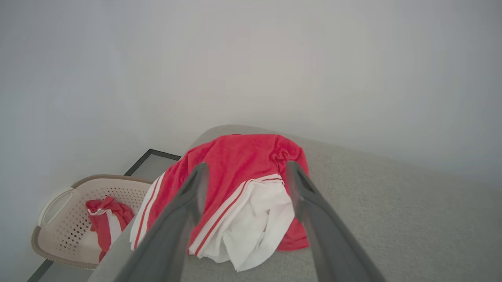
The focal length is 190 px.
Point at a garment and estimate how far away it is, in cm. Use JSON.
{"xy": [248, 226], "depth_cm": 25.0}
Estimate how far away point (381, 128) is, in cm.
51.3
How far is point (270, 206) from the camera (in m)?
0.260
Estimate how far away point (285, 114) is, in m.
0.562
